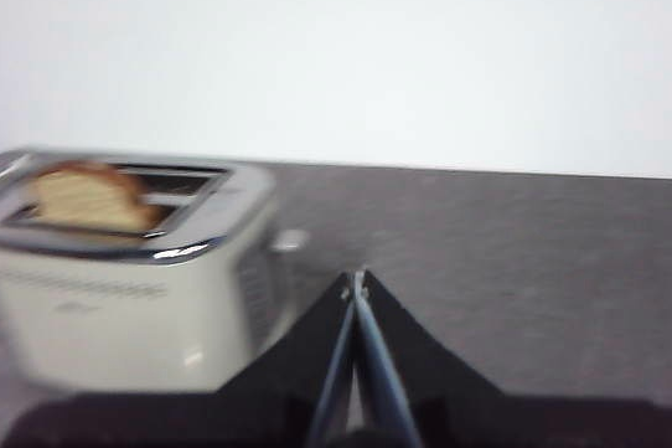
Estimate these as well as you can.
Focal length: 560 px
Along the approach axis, how far is the cream-white boxy toaster seen at (x=123, y=292) ahead of the jaws?
a) 184mm b) 269mm
Answer: b
Which way should I jog the tool to line it up with the cream-white boxy toaster seen at (x=123, y=292), left or right?
a) right b) left
Answer: b
